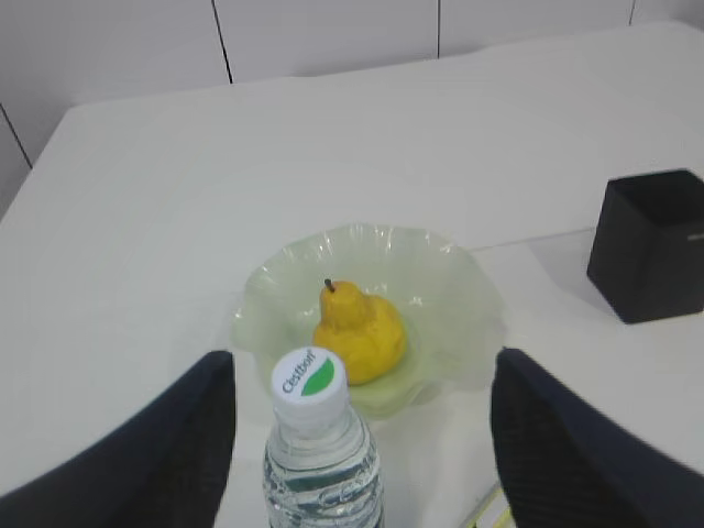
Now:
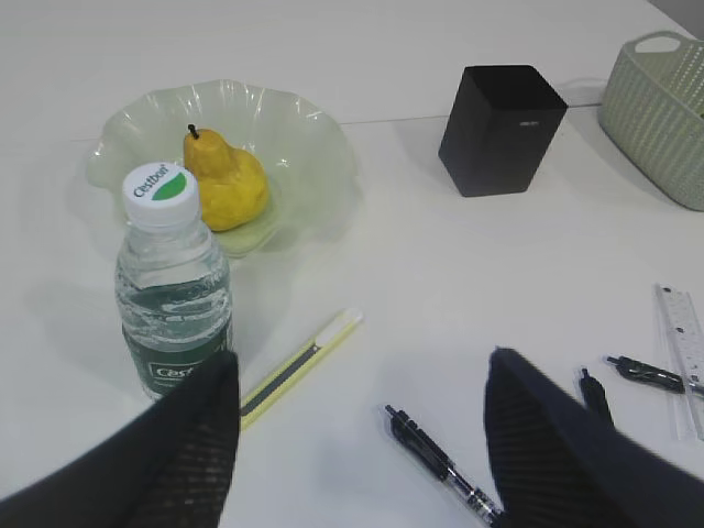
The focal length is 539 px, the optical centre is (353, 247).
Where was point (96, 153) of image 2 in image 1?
[237, 315]
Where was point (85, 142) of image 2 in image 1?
[227, 296]
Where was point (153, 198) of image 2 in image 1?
[302, 393]
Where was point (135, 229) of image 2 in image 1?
[284, 425]
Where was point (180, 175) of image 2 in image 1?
[328, 362]
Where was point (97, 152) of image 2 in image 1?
[238, 313]
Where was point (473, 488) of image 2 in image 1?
out of view
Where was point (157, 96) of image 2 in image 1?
[292, 248]
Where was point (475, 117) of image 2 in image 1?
[630, 235]
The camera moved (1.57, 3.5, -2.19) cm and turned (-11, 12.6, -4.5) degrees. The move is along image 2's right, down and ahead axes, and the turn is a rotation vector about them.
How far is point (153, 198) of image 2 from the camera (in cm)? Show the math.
Same point in image 1: (302, 393)
Lens distortion: small
Without the rotation = (302, 393) rotated by (11, -12.6, 4.5) degrees = (174, 281)
Shift in y = 281 - 198 = 83 px
Pixels from centre = 281 - 247 = 34 px
Depth = (focal length · move down - pixels from centre · move ahead) / shift = (539 · 3.5 - 34 · (-2.19)) / 83 = (1886.5 - (-74.46)) / 83 = 1960.96 / 83 = 23.6 cm
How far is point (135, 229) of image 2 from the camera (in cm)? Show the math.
Same point in image 1: (284, 425)
Lens distortion: small
Without the rotation = (284, 425) rotated by (11, -12.6, 4.5) degrees = (153, 312)
Shift in y = 312 - 229 = 83 px
Pixels from centre = 312 - 247 = 65 px
Depth = (focal length · move down - pixels from centre · move ahead) / shift = (539 · 3.5 - 65 · (-2.19)) / 83 = (1886.5 - (-142.35)) / 83 = 2028.85 / 83 = 24.4 cm
